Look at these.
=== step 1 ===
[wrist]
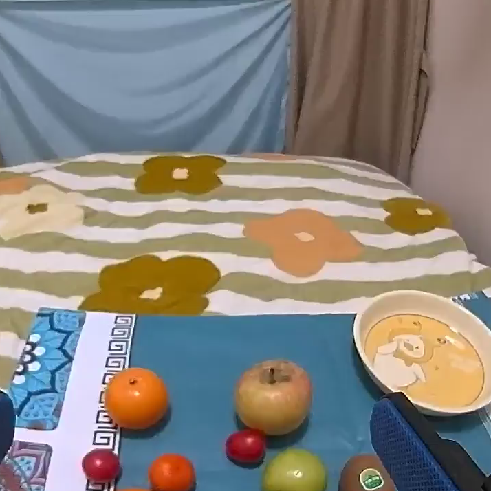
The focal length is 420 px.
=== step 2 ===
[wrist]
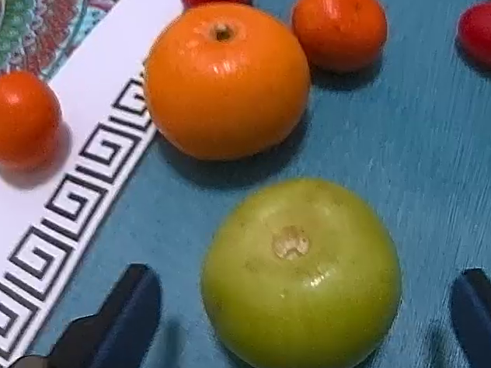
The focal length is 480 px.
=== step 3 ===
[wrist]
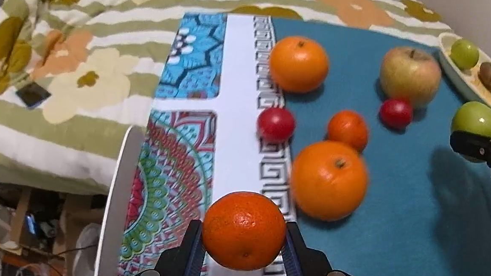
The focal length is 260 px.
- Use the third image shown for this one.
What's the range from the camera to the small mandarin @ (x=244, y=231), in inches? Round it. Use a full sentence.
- In camera coordinates, the small mandarin @ (x=244, y=231) has a depth of 4 inches.
